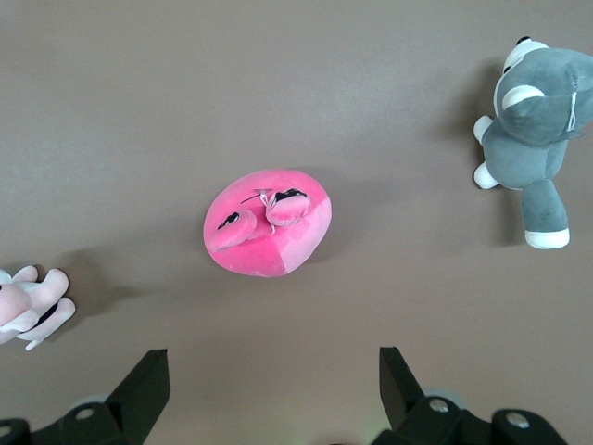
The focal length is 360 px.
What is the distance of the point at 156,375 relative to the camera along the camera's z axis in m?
0.136

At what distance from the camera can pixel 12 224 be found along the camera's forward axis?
1.985 ft

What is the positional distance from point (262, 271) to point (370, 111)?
294 mm

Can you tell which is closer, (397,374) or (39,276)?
(397,374)

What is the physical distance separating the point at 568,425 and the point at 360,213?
549mm

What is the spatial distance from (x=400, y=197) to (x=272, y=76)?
276mm

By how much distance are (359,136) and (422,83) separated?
0.123m

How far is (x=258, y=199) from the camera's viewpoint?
0.452 m

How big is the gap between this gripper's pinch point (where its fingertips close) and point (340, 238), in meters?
0.440

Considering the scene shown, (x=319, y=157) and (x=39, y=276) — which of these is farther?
(x=39, y=276)

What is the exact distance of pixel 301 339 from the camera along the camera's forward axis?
0.633 m

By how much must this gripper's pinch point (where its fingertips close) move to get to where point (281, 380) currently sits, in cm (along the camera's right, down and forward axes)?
(-2.1, 22.5, 48.6)

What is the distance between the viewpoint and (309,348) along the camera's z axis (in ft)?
2.086

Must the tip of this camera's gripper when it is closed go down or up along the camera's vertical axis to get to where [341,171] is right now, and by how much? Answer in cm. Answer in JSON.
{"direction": "up", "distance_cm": 14.4}

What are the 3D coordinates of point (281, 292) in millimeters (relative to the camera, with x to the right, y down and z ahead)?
(-30, 118, 616)

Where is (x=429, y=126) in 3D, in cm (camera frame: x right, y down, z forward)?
(20.4, -15.2, 55.6)

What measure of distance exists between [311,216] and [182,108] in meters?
0.279

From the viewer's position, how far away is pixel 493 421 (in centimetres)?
10.3

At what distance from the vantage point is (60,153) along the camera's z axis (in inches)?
22.82

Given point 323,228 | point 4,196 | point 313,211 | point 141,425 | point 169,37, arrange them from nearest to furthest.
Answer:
point 141,425, point 313,211, point 323,228, point 169,37, point 4,196

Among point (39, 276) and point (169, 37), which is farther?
point (39, 276)

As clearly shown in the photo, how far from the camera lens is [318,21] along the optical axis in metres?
0.531

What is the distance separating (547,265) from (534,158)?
0.722ft

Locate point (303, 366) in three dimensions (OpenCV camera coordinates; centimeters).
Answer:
(0.8, 25.6, 64.3)

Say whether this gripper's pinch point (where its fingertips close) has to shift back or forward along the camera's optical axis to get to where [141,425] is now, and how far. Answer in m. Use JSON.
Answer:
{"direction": "back", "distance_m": 0.039}

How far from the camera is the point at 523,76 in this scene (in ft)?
1.353

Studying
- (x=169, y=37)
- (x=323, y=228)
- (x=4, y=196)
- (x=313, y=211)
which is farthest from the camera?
(x=4, y=196)
